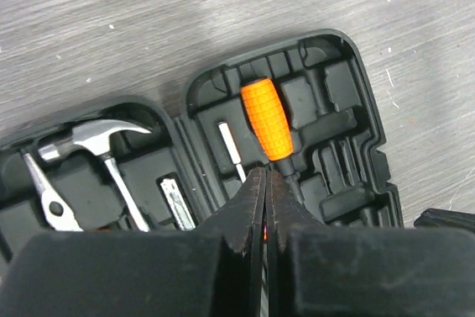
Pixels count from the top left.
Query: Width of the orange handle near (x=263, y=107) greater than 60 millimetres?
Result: no
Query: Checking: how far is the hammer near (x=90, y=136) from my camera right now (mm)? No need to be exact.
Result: 228 millimetres
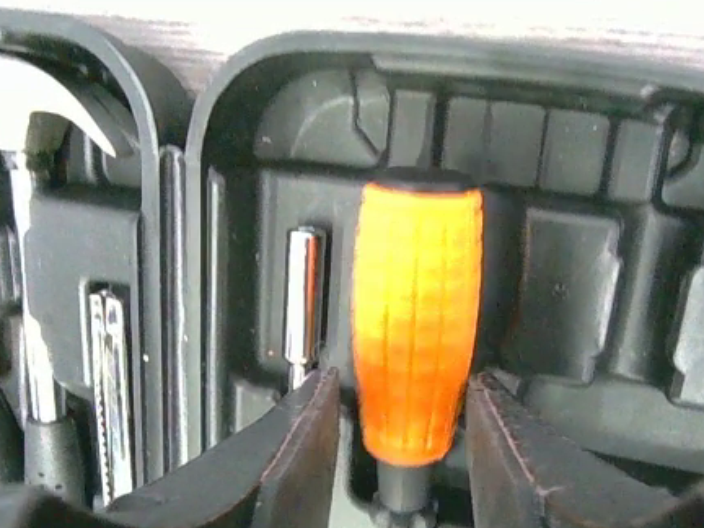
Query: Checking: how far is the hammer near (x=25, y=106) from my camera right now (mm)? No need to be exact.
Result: 164 millimetres
